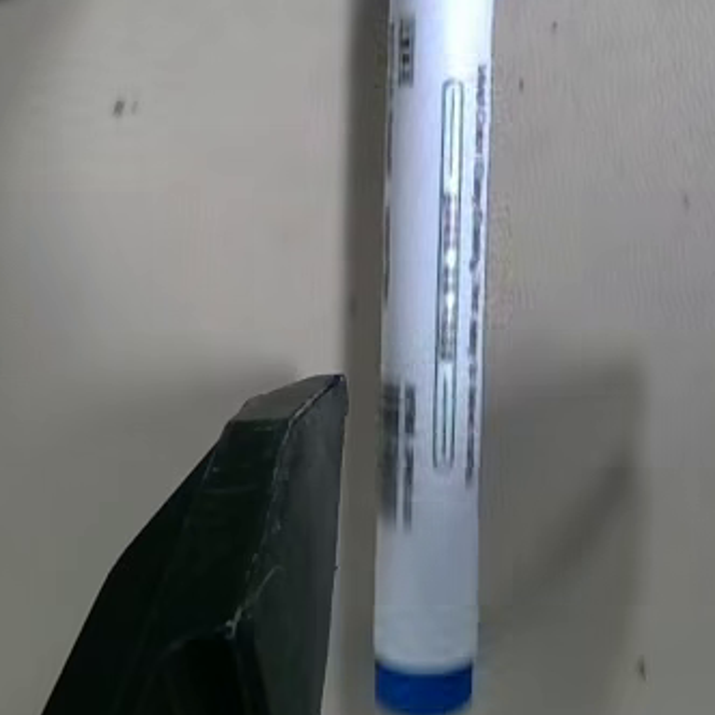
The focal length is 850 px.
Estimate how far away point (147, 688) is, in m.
0.059
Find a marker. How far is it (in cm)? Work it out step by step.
Position in the image: (440, 358)
Endpoints: (384, 248), (485, 250)
Apparent span = sqrt((485 - 384)^2 + (250 - 248)^2) = 101 px
Real span: about 1.4 cm
Depth = focal length * real span / apparent span = 850 * 1.4 / 101 = 11.8 cm
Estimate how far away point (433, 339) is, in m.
0.118
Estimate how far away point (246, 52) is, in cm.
12.0
